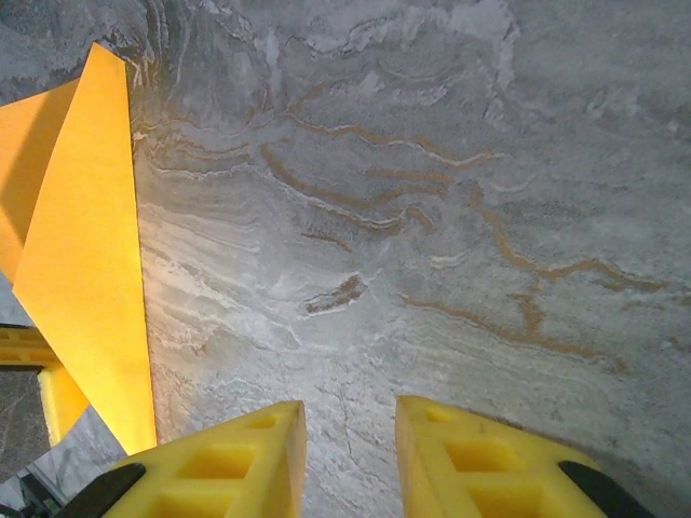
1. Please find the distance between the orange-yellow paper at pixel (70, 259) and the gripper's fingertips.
15.1 cm
